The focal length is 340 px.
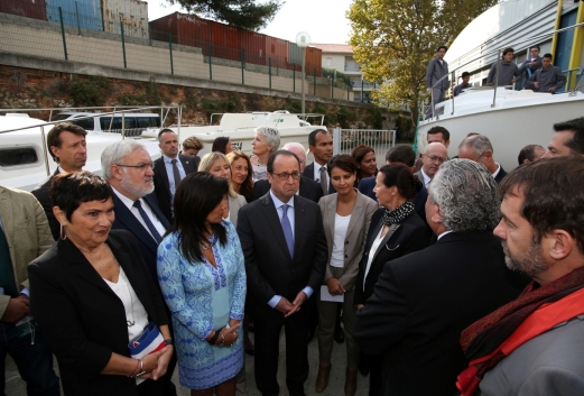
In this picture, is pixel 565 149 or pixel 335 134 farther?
pixel 335 134

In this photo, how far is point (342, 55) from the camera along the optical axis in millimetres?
51199

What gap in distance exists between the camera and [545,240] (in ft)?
3.57

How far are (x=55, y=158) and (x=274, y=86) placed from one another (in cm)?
1878

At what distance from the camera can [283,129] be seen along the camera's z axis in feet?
29.7

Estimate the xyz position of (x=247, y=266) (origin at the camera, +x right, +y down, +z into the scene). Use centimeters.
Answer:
(-34, 52, 259)

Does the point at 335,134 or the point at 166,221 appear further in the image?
the point at 335,134

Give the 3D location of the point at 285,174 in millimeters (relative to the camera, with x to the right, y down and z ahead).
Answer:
(-51, -179, 2604)

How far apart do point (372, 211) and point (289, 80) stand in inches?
791

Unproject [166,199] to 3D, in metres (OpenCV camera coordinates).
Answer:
(-1.67, 0.02, 4.52)

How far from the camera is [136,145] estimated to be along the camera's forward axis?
97.3 inches

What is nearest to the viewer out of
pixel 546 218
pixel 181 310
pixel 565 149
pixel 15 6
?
pixel 546 218

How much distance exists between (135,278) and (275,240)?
100 centimetres

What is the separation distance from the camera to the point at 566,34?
9.31 m

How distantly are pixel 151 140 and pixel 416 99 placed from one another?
52.7 ft

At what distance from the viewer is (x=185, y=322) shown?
6.75 feet

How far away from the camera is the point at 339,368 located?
3186 millimetres

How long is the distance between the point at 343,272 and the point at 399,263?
1459mm

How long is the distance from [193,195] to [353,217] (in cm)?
139

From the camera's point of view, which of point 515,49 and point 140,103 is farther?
point 140,103

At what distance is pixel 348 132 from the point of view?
32.5 feet

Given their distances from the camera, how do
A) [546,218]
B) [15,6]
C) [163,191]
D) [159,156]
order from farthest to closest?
[15,6] > [159,156] > [163,191] > [546,218]

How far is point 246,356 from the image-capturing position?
11.2 ft
